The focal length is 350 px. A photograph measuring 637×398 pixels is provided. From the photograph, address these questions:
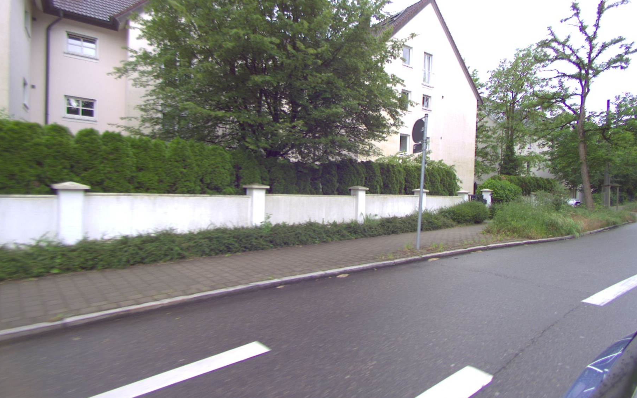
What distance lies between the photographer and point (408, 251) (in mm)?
7992

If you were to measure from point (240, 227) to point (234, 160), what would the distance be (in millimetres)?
1918

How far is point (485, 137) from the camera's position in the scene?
1356 inches

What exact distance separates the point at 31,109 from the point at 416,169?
1628 centimetres

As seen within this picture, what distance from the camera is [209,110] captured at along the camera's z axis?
811 cm

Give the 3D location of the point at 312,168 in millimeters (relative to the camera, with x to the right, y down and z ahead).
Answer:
(-178, -913, 10796)

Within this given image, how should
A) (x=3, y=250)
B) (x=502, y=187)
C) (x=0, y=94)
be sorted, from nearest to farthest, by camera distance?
1. (x=3, y=250)
2. (x=0, y=94)
3. (x=502, y=187)

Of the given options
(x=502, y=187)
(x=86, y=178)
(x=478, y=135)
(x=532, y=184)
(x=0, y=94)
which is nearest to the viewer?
(x=86, y=178)

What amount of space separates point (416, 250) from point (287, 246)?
3037 mm

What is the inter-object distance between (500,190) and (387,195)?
31.3 feet

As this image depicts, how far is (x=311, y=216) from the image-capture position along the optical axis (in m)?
10.2

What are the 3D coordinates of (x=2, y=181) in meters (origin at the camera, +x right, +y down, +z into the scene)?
(-5.30, -0.28, 5.84)

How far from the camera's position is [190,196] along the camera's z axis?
7.78 m

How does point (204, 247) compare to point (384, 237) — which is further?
point (384, 237)

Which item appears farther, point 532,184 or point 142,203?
point 532,184

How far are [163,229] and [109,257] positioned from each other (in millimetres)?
1225

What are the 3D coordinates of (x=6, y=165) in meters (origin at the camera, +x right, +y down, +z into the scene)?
(-5.27, -0.55, 5.88)

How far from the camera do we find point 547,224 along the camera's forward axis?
463 inches

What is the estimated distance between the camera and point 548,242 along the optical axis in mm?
10648

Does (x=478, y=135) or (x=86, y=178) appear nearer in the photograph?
(x=86, y=178)

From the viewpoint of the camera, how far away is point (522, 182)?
22.7 m

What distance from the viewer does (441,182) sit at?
1591 centimetres

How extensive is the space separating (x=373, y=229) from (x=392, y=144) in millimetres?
11178
